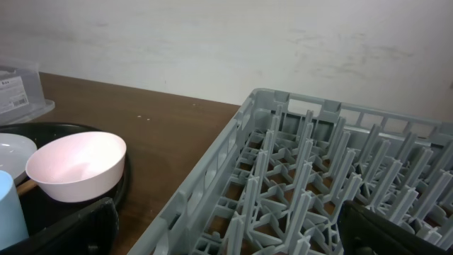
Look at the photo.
> If the light-blue cup @ (13, 227) were pushed directly away from the centre of the photo, which way would it move in the image, right or left? Answer in JSON.
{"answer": "left"}
> Would swinging the camera right bring the light-blue cup @ (13, 227) closer to the middle of the image? Answer in JSON.
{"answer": "no"}
> The pale round plate @ (18, 147) should sit in the middle of the final image. Trimming is not allowed, only adding canvas: which side, left or right? Answer in JSON.
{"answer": "left"}
